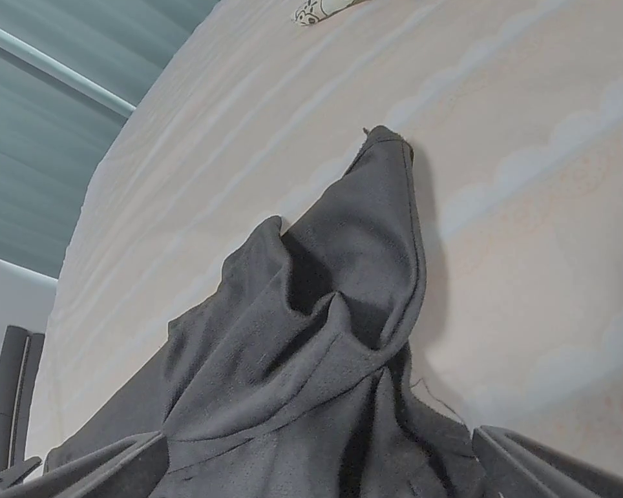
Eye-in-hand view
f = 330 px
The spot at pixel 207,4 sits 1194 millimetres from the camera.
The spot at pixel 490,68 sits 155 millimetres from the camera.
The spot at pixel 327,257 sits 165 millimetres from the camera.
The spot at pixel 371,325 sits 133 millimetres from the camera.
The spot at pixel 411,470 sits 96 millimetres from the camera.
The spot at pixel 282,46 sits 355 millimetres from the camera.
